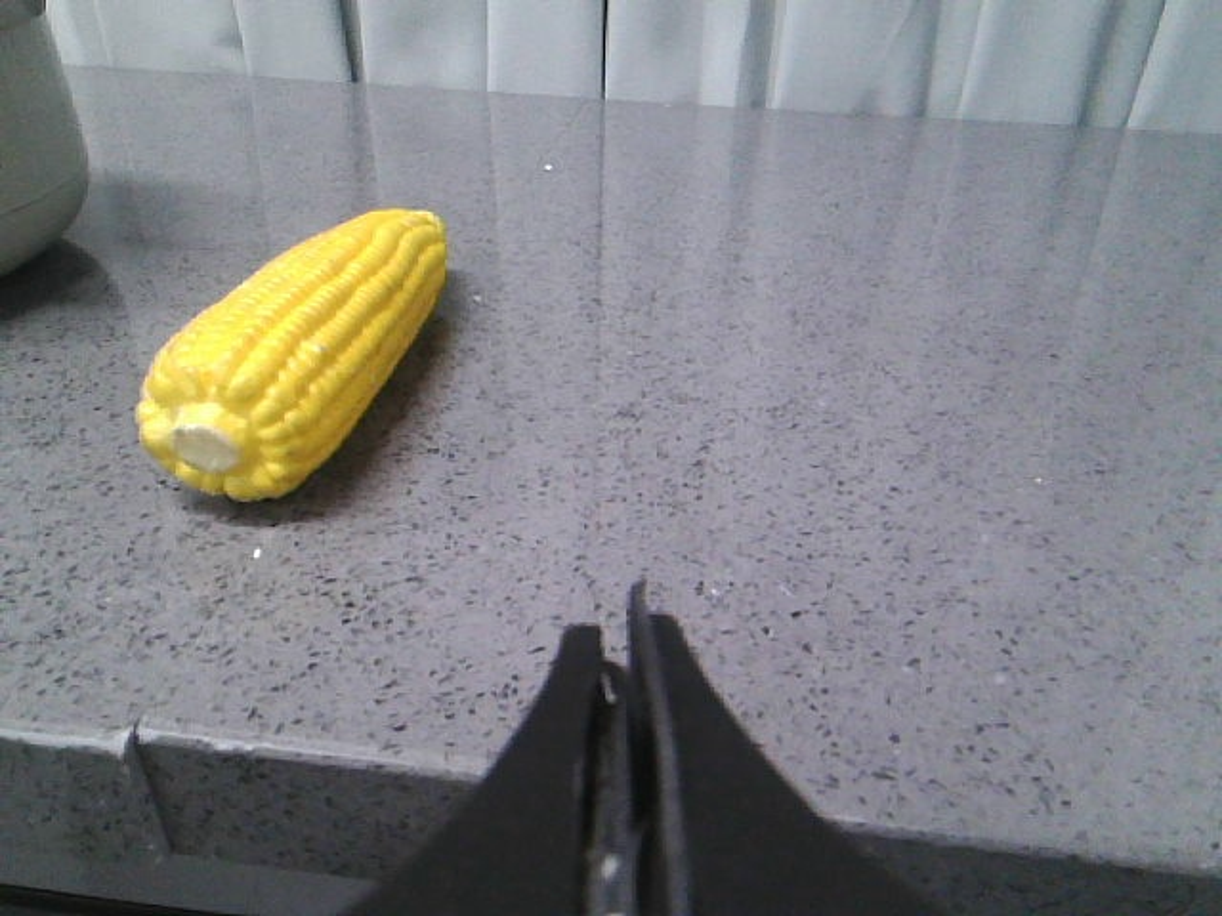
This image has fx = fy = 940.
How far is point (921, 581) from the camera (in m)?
0.239
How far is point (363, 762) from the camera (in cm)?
18.6
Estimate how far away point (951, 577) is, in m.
0.240
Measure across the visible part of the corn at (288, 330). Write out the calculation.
Physical span ≈ 5.0 cm
Opposite edges: (243, 285), (366, 407)
Apparent span = √((366 - 243)² + (407 - 285)²) = 173 px
